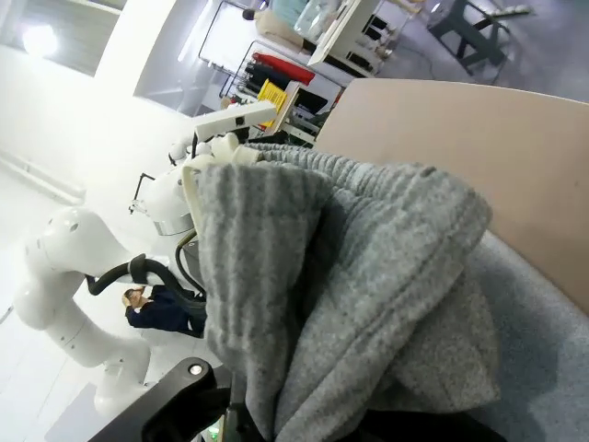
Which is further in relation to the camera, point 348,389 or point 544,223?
point 544,223

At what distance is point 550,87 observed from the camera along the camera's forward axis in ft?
3.511

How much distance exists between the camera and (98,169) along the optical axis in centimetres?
389.5

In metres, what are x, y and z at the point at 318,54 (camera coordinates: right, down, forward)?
(0.123, -0.888, 1.551)

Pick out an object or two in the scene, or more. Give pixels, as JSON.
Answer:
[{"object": "pants", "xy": [322, 276]}]

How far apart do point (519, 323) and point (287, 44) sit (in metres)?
4.208

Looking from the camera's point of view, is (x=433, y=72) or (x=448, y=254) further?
(x=433, y=72)

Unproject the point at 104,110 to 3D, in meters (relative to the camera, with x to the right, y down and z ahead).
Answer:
(-2.458, -1.528, 3.643)

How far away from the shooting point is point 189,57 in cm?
479.3

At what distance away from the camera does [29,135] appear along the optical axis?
139.84 inches

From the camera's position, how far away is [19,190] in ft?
11.869

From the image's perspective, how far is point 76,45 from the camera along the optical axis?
3340mm

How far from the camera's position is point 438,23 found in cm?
148.3

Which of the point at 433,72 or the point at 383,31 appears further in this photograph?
the point at 383,31

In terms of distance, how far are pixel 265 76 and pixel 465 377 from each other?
4.113 metres

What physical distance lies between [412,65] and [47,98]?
4.539 metres

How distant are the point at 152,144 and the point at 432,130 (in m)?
4.201

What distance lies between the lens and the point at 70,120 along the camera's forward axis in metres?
3.606
